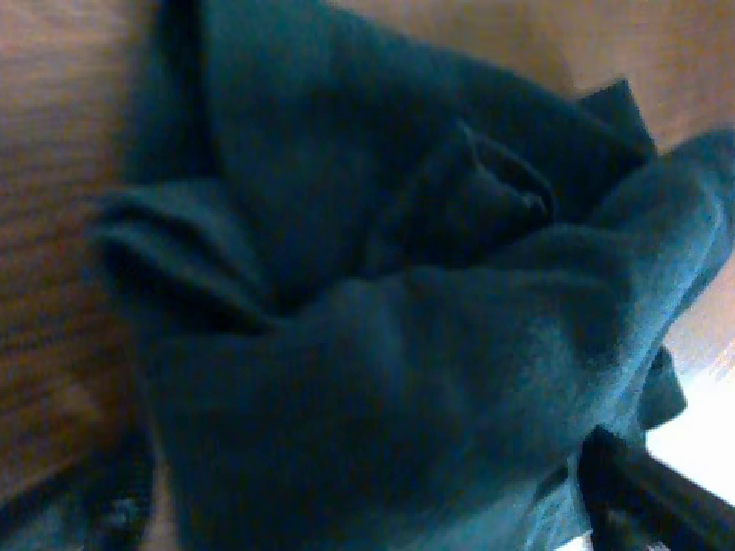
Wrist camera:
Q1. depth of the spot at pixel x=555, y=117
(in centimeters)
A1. 14.8

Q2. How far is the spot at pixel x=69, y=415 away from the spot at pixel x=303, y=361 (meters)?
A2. 0.044

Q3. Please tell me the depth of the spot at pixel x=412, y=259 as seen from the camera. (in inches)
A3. 4.8

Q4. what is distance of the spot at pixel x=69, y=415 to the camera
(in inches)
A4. 3.6

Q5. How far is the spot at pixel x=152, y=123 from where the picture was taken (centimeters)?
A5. 9.2

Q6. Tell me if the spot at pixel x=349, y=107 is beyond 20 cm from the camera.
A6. nope

